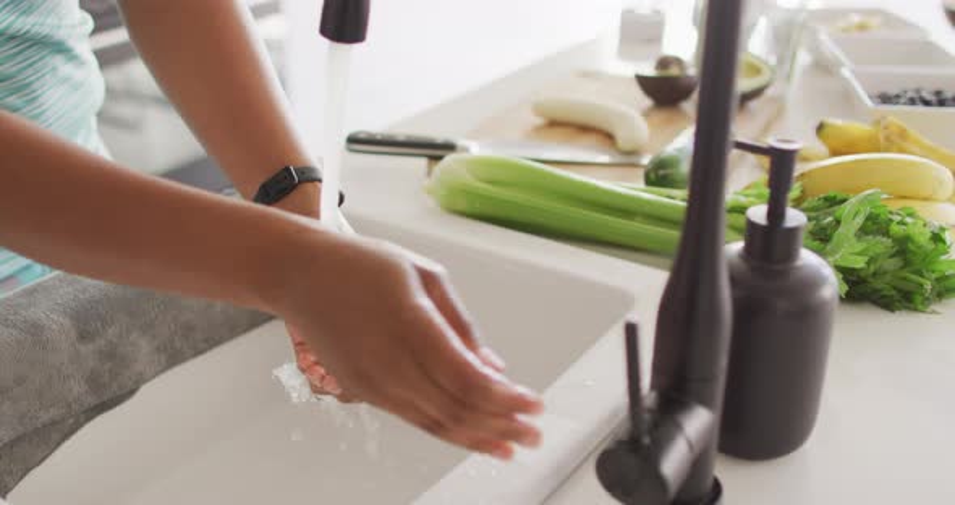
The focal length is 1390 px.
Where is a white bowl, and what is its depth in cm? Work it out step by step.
Pixel: (844, 13)
Opposite edges: (806, 16), (923, 29)
Apparent span = sqrt((923 - 806)^2 + (29 - 16)^2) = 118 px
True span: about 13.5 cm
Depth = focal length * true span / apparent span = 1390 * 13.5 / 118 = 159.0 cm
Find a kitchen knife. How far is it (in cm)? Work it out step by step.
Pixel: (488, 148)
Opposite edges: (345, 141), (649, 157)
Apparent span = sqrt((649 - 345)^2 + (157 - 141)^2) = 304 px
True span: about 25.7 cm
Depth = focal length * true span / apparent span = 1390 * 25.7 / 304 = 117.5 cm
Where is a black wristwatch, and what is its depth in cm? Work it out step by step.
Pixel: (288, 185)
Opposite edges: (256, 191), (343, 193)
Apparent span = sqrt((343 - 256)^2 + (193 - 191)^2) = 87 px
True span: about 5.9 cm
Depth = focal length * true span / apparent span = 1390 * 5.9 / 87 = 94.3 cm
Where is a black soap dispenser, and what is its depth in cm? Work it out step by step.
Pixel: (774, 324)
Opposite edges: (771, 457), (784, 143)
Apparent span = sqrt((784 - 771)^2 + (457 - 143)^2) = 314 px
True span: about 17.4 cm
Depth = focal length * true span / apparent span = 1390 * 17.4 / 314 = 77.0 cm
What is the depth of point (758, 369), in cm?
77.4
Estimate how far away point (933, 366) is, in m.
0.90
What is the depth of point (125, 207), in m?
0.72
